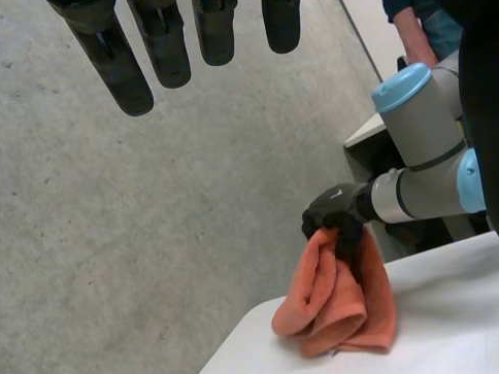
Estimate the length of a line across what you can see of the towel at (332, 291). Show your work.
Physical span ≈ 17.9 cm
Edge pixels: (329, 228), (335, 350)
Span in the image = sqrt((335 - 329)^2 + (350 - 228)^2) = 122 px
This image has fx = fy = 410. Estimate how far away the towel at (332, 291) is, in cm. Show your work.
Distance from the camera = focal length * physical span / span in the image = 410 * 17.9 / 122 = 60.2 cm
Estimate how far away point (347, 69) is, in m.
2.221
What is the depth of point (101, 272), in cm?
69.8
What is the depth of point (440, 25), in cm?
104.4
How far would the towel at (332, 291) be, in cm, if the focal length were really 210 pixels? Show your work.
Distance from the camera = focal length * physical span / span in the image = 210 * 17.9 / 122 = 30.8 cm
